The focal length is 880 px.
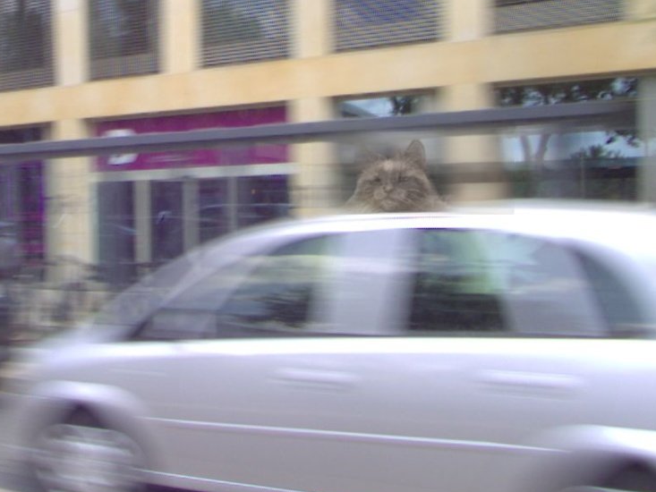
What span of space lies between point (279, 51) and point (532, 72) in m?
4.52

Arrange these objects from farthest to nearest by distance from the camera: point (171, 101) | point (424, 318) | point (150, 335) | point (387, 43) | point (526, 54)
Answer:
point (171, 101)
point (387, 43)
point (526, 54)
point (150, 335)
point (424, 318)

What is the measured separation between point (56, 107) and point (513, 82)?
9.12 metres

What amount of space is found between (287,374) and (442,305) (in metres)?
1.19

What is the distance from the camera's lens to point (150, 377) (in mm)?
4432

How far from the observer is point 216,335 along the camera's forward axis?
183 inches

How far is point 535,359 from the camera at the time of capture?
3.86 meters

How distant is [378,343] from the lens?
4070 millimetres

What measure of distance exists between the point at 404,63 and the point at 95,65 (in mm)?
6650

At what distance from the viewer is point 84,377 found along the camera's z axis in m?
4.55

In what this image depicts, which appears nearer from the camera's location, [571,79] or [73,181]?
[571,79]

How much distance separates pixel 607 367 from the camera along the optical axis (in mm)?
3829

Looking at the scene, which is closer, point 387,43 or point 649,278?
point 649,278

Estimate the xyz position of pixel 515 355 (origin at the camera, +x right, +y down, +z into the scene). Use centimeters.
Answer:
(75, 44, 388)

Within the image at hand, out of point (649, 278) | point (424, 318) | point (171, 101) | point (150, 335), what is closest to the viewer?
point (649, 278)

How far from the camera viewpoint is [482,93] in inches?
590

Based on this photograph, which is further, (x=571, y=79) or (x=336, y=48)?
(x=336, y=48)

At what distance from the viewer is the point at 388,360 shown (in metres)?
4.04

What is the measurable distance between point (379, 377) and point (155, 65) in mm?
14577

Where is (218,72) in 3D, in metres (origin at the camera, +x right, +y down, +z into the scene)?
(-2.08, -3.17, 16.62)

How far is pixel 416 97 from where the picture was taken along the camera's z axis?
51.6 ft

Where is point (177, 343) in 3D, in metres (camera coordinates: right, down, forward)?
(-0.75, 0.47, 4.33)

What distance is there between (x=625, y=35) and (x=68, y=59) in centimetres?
1048
